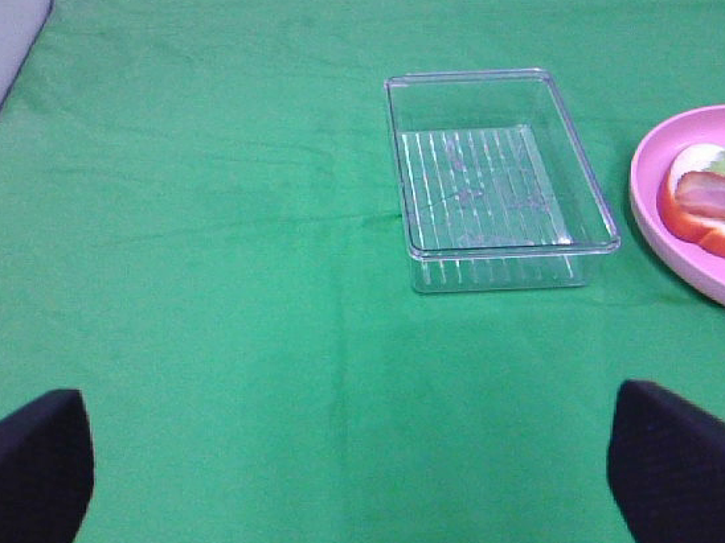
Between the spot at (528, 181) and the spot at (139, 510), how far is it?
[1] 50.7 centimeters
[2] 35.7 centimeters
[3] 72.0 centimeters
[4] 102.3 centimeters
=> [2] 35.7 centimeters
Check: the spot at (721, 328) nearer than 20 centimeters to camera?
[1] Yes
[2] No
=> [2] No
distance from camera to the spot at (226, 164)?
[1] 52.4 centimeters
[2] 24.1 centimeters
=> [1] 52.4 centimeters
